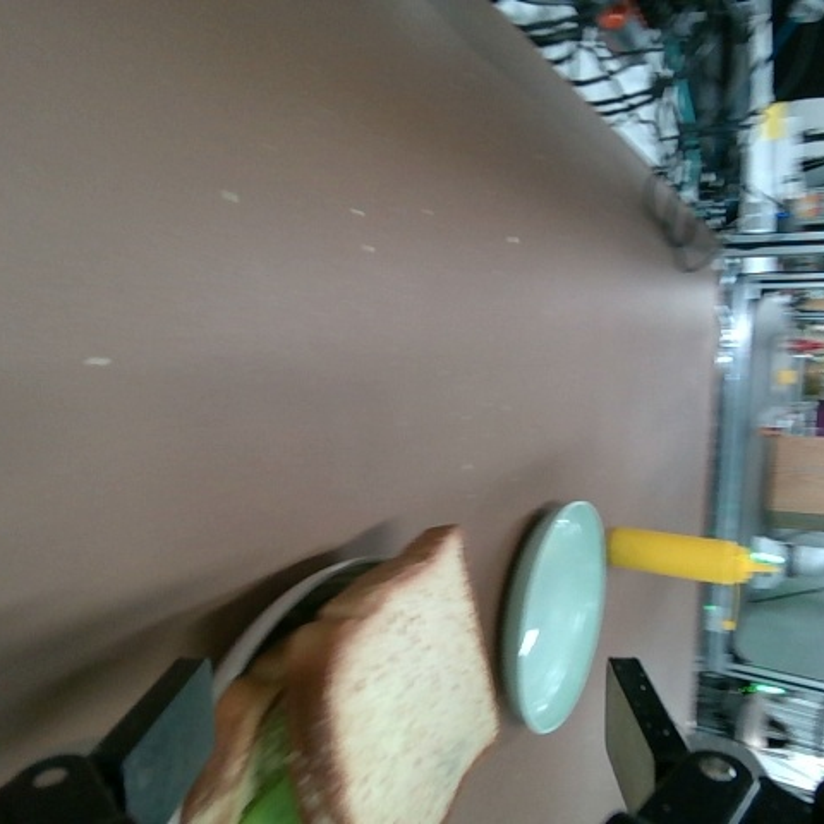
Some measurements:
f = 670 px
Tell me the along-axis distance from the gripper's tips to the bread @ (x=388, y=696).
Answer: ~10.5 centimetres
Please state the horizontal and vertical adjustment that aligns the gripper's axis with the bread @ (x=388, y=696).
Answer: Left 1.7 centimetres, down 6.2 centimetres
